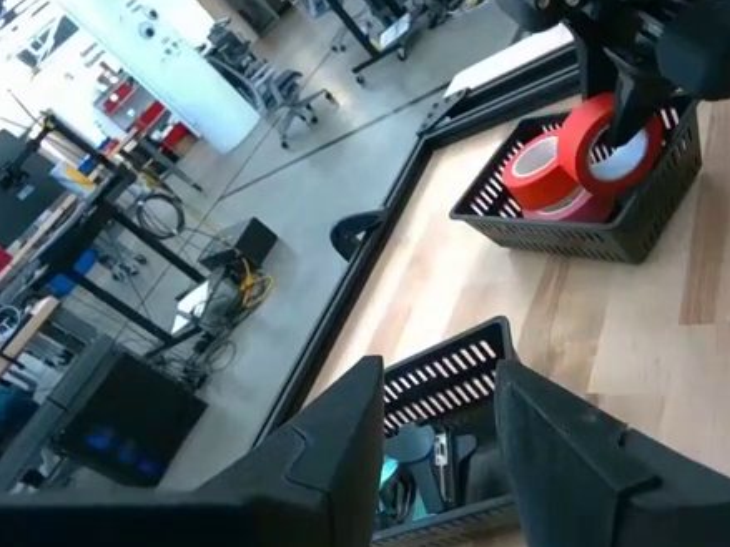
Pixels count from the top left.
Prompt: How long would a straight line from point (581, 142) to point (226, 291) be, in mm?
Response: 3085 mm

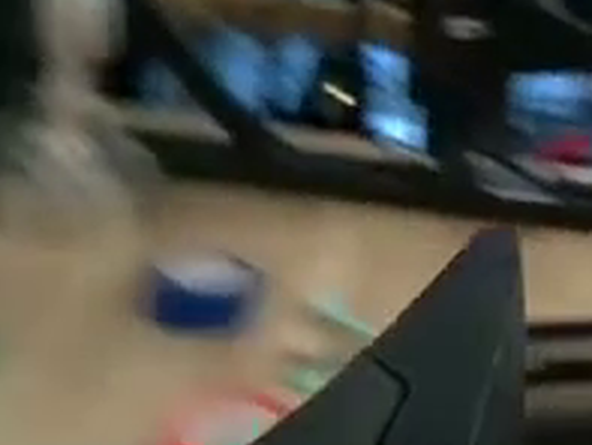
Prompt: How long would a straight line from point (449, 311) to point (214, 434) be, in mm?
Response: 367 mm

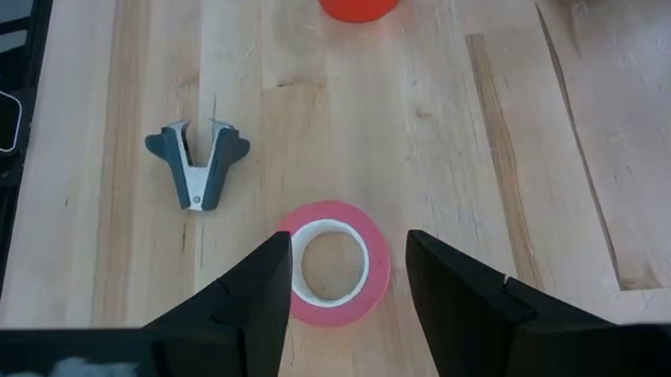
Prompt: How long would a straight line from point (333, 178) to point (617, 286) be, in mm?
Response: 151 mm

